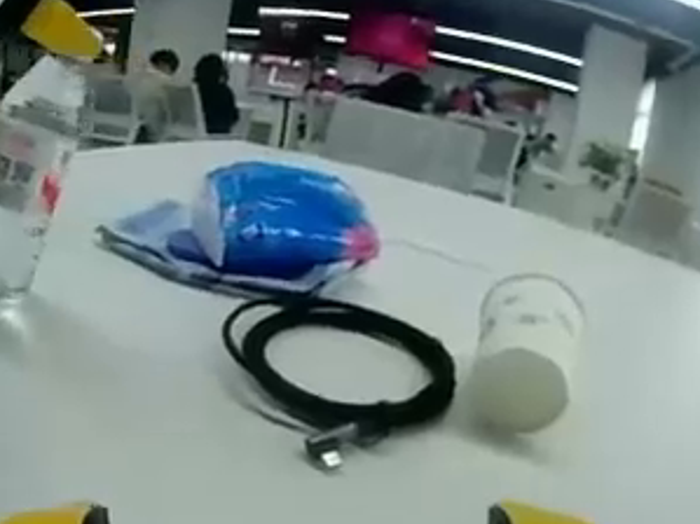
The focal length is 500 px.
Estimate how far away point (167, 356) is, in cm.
28.3
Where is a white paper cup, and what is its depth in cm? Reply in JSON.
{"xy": [532, 323], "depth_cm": 23.9}
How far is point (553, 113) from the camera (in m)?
4.218
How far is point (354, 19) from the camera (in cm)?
430.7
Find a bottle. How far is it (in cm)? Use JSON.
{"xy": [38, 129], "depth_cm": 25.4}
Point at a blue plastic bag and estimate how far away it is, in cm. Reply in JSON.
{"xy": [268, 218], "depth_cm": 37.8}
